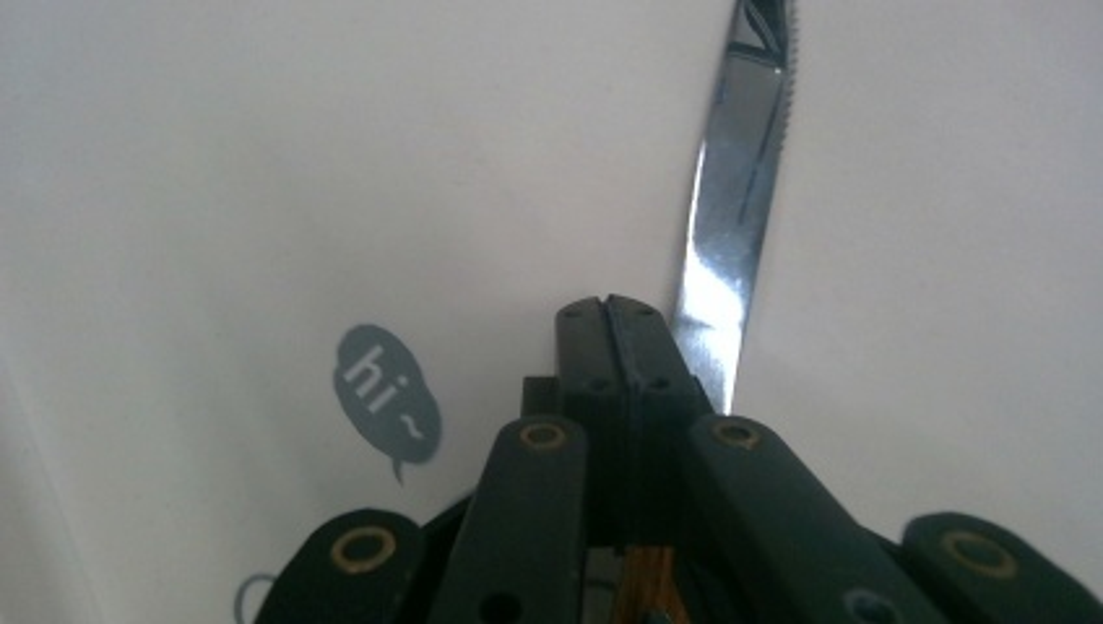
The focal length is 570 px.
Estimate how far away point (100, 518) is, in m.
0.124
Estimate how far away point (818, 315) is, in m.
0.109
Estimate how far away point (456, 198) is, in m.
0.125
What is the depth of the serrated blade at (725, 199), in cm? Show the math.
Real size ~ 1.6 cm
Endpoints: (692, 193), (769, 208)
Apparent size = sqrt((769 - 692)**2 + (208 - 193)**2) = 78 px
Distance from the camera = focal length * real size / apparent size = 570 * 1.6 / 78 = 11.7 cm
